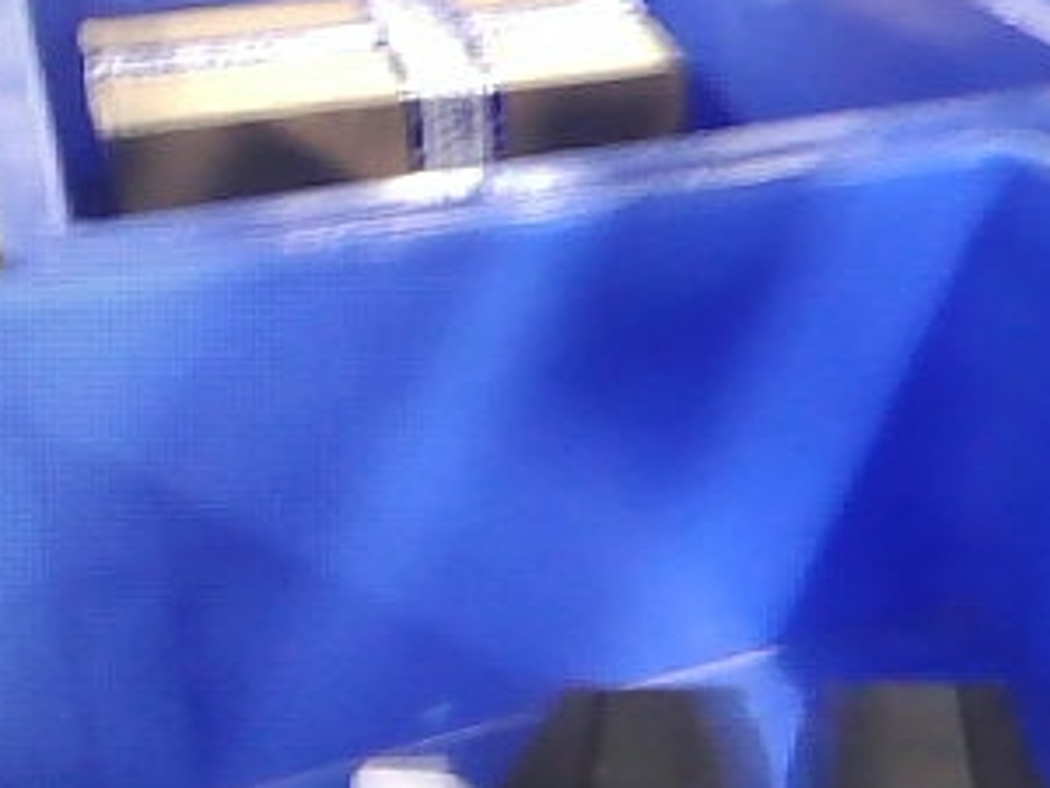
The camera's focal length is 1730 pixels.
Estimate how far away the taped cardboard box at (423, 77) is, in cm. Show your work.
True size ≈ 25.0 cm
Endpoints: (94, 118), (674, 46)
Size in the image = √((674 - 94)² + (118 - 46)²) = 584 px
Distance from the camera = focal length · true size / size in the image = 1730 · 25.0 / 584 = 74.1 cm
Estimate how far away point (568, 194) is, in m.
0.445
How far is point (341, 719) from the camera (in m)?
0.473
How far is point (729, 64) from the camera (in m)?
0.811
